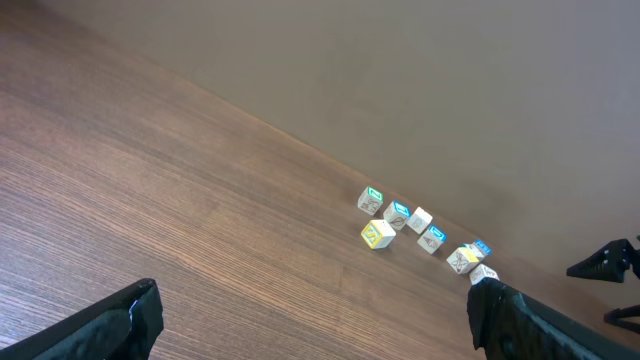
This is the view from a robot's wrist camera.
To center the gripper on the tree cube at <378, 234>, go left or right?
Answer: My answer: right.
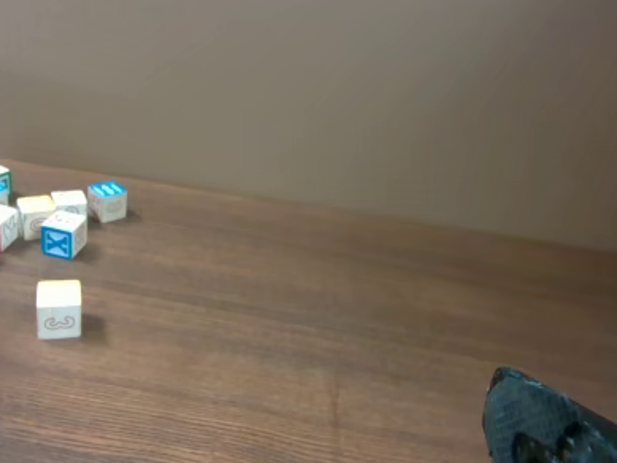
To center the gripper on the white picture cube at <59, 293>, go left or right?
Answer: My answer: left.
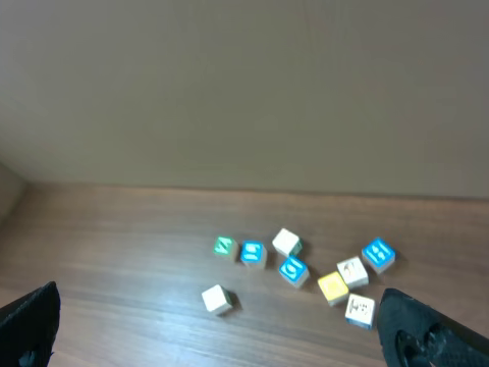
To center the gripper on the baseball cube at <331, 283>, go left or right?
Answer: My answer: right.
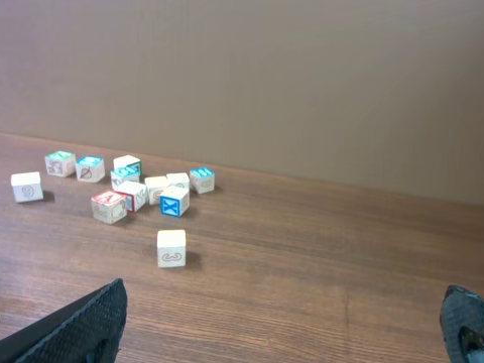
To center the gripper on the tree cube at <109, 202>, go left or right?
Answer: My answer: left.
